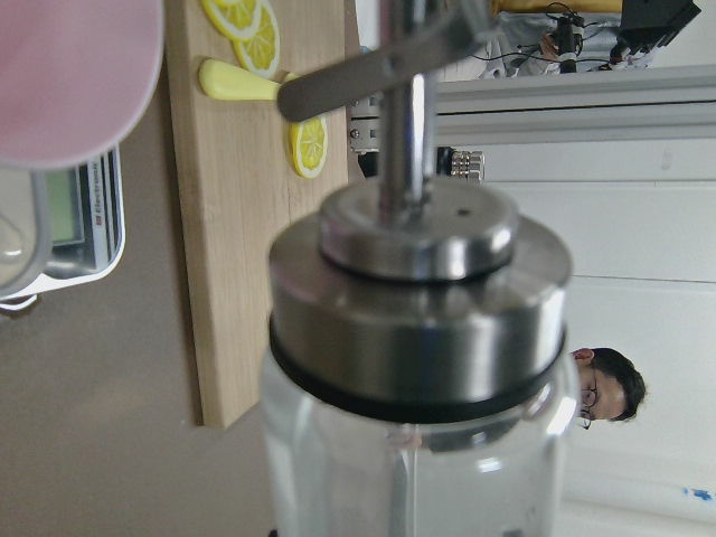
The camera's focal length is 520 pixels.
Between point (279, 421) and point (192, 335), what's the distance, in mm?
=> 99 millimetres
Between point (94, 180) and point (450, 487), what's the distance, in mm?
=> 209 millimetres
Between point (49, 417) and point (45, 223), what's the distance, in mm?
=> 101 millimetres
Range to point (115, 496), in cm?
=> 27.8 centimetres
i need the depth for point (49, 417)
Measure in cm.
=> 23.8 centimetres
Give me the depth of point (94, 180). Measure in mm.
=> 230 millimetres
